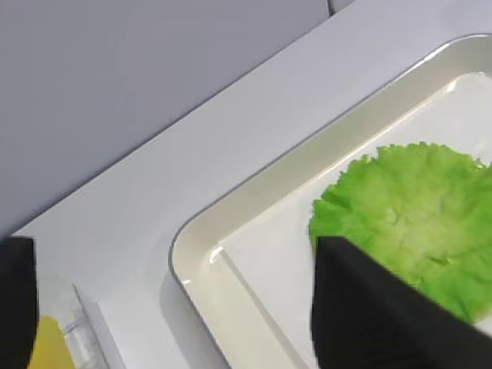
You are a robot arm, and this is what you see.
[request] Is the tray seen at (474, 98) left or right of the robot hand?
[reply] Right.
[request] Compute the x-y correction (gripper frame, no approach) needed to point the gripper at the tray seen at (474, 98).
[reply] 18.9 centimeters right, then 3.7 centimeters down.
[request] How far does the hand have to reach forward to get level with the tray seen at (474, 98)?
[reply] 24.3 centimeters.
